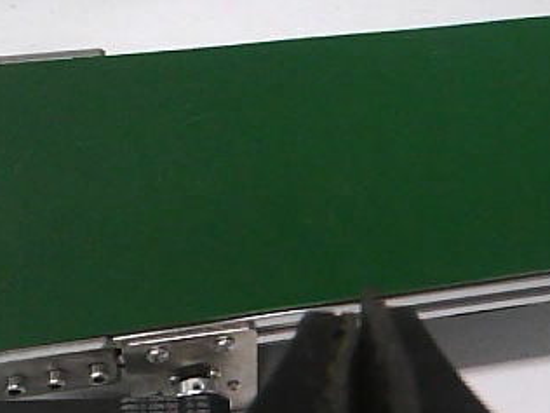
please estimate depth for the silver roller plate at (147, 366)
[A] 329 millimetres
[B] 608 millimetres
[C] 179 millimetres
A
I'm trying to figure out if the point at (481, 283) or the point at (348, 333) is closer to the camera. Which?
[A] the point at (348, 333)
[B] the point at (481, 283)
A
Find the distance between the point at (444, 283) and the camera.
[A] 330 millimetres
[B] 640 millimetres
A
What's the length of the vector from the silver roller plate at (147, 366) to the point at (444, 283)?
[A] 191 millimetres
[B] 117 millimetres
B
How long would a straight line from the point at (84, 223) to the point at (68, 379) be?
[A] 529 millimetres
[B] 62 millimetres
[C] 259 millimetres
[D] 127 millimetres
B
